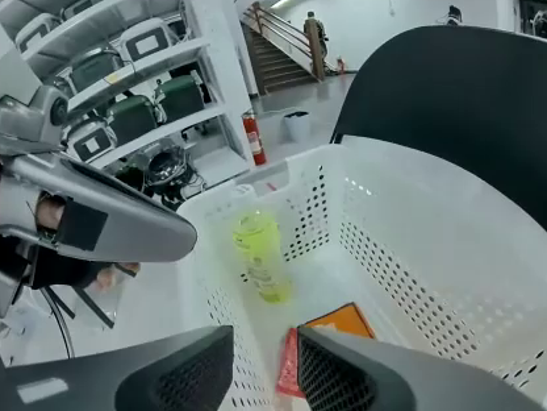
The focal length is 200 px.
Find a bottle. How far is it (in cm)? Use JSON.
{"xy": [257, 228], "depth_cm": 23.0}
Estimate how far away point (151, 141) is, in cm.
106.5
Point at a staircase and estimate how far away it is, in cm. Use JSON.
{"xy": [274, 66], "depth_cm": 344.8}
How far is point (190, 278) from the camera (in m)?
0.174
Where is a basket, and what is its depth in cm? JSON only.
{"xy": [435, 282], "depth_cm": 18.5}
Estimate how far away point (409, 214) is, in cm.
19.8
